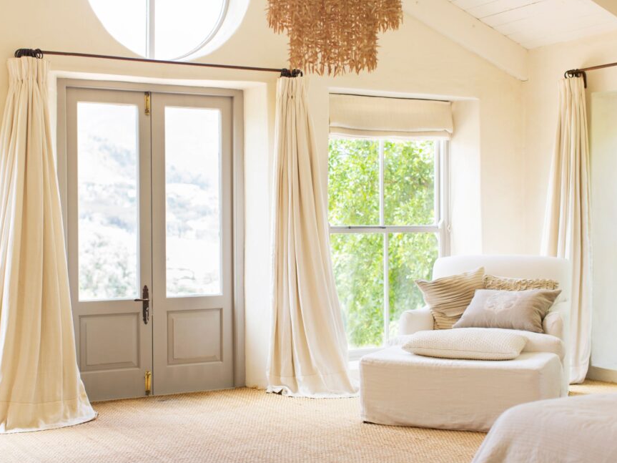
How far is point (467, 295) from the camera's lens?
15.3 ft

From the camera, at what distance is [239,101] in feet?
16.7

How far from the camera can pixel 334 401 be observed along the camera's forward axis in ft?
15.3

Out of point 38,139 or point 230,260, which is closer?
point 38,139

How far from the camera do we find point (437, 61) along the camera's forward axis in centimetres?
542

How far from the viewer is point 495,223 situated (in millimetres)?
5631

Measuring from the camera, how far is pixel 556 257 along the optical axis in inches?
191

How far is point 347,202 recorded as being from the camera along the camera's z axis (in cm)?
541

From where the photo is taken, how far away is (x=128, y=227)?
4.81m

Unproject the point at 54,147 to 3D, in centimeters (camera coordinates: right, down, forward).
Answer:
(-143, -47, 435)

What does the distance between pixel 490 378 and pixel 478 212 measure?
1966 millimetres

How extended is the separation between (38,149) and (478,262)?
2708mm

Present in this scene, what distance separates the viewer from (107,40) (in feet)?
14.8

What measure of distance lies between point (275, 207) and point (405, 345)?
48.3 inches

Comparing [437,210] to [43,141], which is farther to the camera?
[437,210]

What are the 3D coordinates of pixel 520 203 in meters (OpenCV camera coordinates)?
(1.55, -0.20, 5.72)

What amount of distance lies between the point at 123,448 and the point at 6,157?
1685 mm

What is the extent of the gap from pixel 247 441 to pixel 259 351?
1.27 m

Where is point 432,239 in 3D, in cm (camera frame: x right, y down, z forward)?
(91, 6, 574)

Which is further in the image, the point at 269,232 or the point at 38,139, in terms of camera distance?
the point at 269,232

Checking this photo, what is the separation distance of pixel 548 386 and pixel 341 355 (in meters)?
1.43
